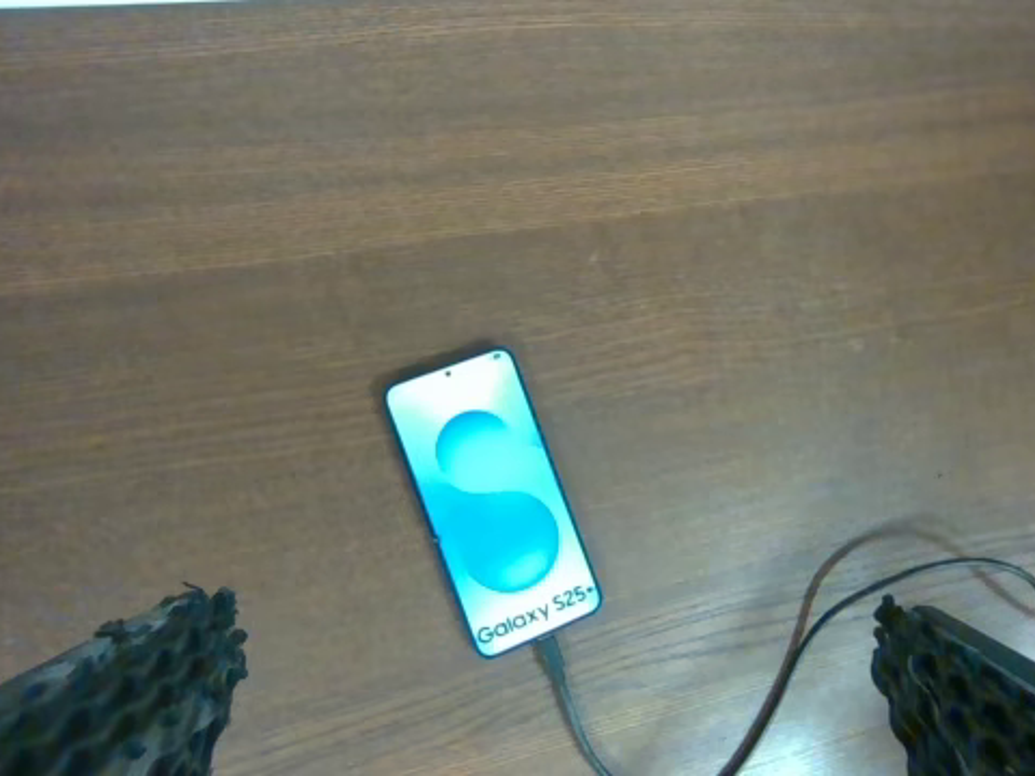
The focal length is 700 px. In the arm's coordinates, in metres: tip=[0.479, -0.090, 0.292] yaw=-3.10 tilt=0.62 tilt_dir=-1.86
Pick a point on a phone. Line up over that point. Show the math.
Phone: pixel (488, 483)
Where the gripper would land: (448, 518)
Gap right in the image ≈ 0.021 m
Gap up in the image ≈ 0.019 m
Image right, in the arm's axes = (cos(yaw), sin(yaw)) = (cos(-3.10), sin(-3.10)) = (-0.999, -0.042)
Image up, in the arm's axes = (-sin(yaw), cos(yaw)) = (0.042, -0.999)
Move = gap right × image right + gap up × image up = 0.021 × (-0.999, -0.042) + 0.019 × (0.042, -0.999) = (-0.020, -0.020) m
Target = tip + move = (0.479, -0.090) + (-0.020, -0.020) = (0.459, -0.110) m
Distance to move = √((-0.020)² + (-0.020)²) = 0.028 m
Already lined up (within 0.02 m)? 0.028 ≥ 0.02, so no
